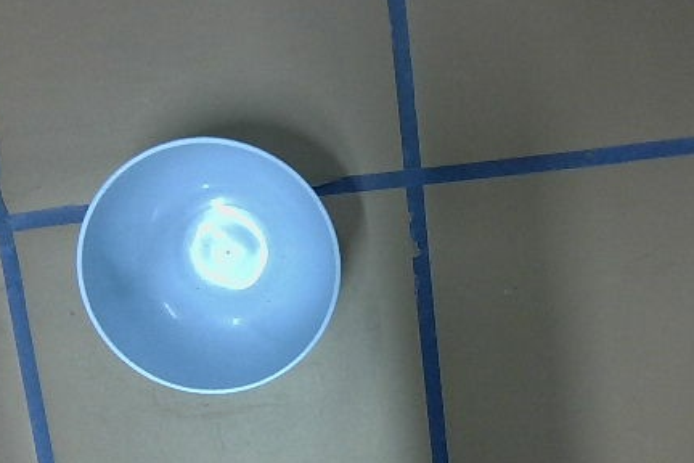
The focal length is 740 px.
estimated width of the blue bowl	0.135 m
